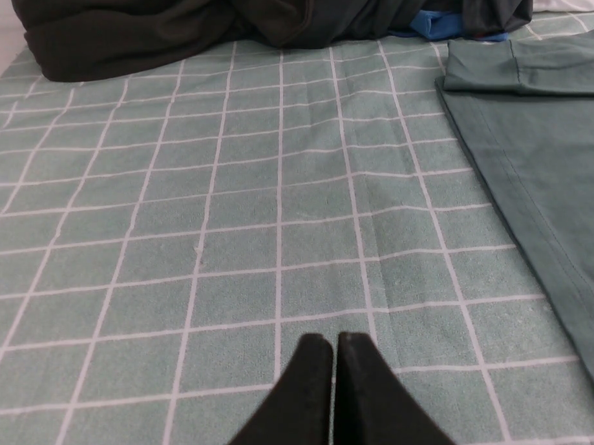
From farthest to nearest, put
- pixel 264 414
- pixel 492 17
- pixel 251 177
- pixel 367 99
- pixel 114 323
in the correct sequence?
pixel 492 17 > pixel 367 99 > pixel 251 177 > pixel 114 323 > pixel 264 414

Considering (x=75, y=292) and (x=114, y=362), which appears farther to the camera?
(x=75, y=292)

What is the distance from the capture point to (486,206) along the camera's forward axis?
35.1 cm

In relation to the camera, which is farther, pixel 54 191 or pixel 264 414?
pixel 54 191

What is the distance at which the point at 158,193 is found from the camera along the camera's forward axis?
403 mm

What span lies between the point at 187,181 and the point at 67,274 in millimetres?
103

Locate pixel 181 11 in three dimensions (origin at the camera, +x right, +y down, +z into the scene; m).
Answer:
(-0.106, -0.195, 0.549)

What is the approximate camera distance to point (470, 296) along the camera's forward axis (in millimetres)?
295

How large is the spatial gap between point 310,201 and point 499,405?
0.580ft

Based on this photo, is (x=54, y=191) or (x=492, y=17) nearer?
(x=54, y=191)

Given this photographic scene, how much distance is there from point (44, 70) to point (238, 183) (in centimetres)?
29.3

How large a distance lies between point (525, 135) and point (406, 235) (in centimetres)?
13.3

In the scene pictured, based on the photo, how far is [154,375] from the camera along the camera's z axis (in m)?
0.281

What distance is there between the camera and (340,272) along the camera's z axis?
320 mm

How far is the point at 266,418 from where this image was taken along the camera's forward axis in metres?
0.083

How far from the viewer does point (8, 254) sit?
370mm

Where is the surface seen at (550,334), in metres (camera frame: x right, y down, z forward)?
(0.119, 0.053, 0.270)

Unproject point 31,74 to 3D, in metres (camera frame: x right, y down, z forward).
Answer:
(-0.262, -0.146, 0.594)

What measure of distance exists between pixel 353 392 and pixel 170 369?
21.0cm

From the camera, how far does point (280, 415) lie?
0.083 meters

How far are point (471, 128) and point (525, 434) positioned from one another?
243 mm

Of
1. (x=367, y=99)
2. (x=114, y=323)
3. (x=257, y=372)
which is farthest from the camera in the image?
(x=367, y=99)

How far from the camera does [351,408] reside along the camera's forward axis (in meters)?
0.091
